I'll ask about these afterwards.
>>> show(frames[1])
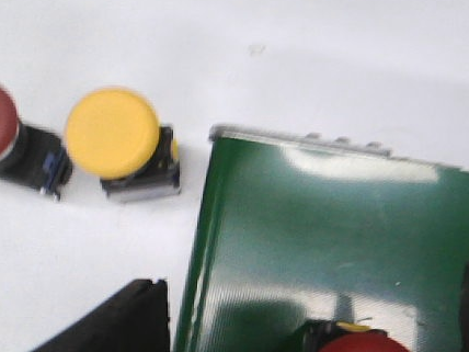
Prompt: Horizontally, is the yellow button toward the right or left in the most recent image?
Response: left

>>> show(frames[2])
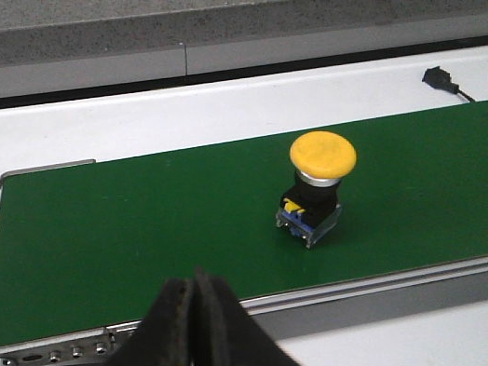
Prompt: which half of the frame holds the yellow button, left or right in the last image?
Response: right

